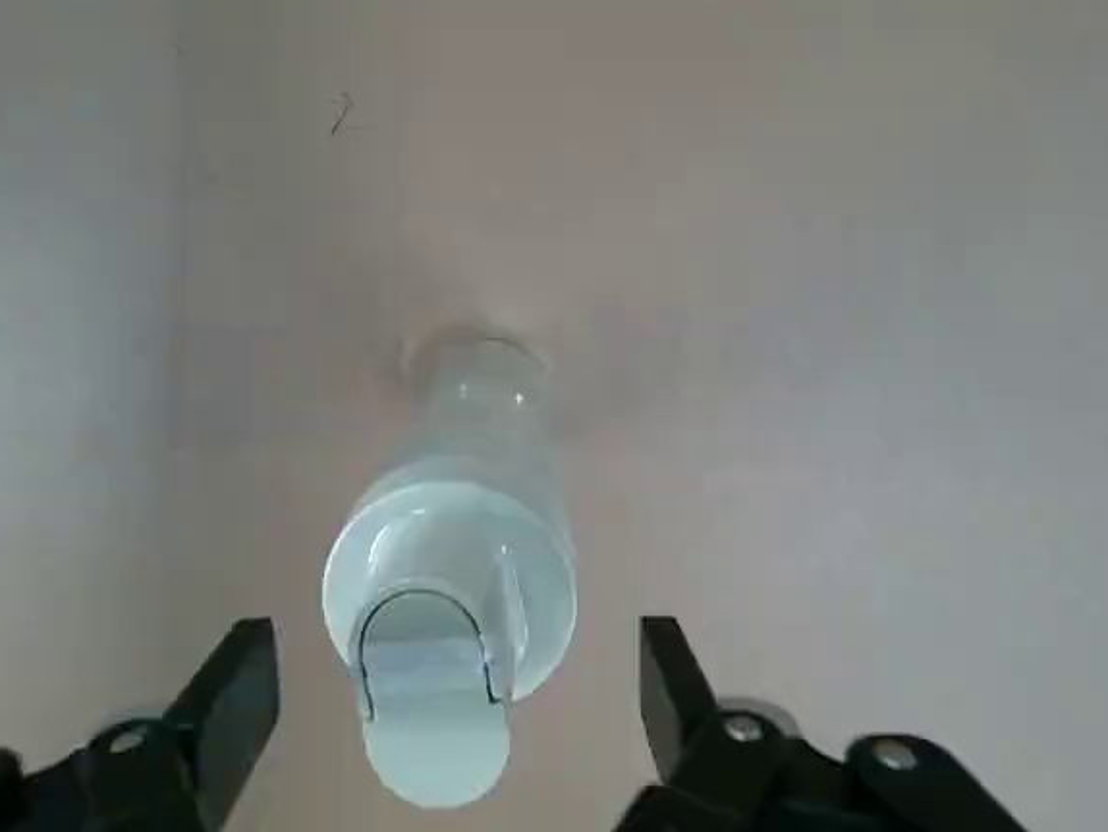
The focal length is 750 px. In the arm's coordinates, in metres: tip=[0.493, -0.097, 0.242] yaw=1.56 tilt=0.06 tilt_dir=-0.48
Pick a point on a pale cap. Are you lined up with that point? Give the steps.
Pale cap: at (441, 668)
Spot straight below the gripper: (463, 633)
Error right in the image ≈ -0.003 m
Error up in the image ≈ 0.001 m
Image right, in the arm's axes = (cos(yaw), sin(yaw)) = (cos(1.56), sin(1.56)) = (0.011, 1.000)
Image up, in the arm's axes = (-sin(yaw), cos(yaw)) = (-1.000, 0.011)
Move = error right · image right + error up · image up = -0.003 · (0.011, 1.000) + 0.001 · (-1.000, 0.011) = (-0.001, -0.003) m
New position = tip + move = (0.493, -0.097) + (-0.001, -0.003) = (0.492, -0.100) m
Length of the move = √((-0.001)² + (-0.003)²) = 0.003 m
Lined up (within 0.02 m)? 0.003 < 0.02, so yes
